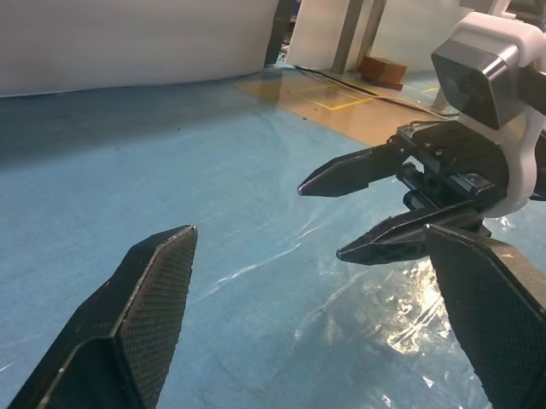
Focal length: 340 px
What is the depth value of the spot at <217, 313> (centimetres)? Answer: 23.2 centimetres
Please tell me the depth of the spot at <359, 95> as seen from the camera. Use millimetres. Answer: 883 millimetres
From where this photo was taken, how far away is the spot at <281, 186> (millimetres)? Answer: 404 millimetres
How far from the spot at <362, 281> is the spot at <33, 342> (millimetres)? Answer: 236 millimetres
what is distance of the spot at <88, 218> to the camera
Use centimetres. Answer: 29.6 centimetres
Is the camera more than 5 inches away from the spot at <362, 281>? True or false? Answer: True
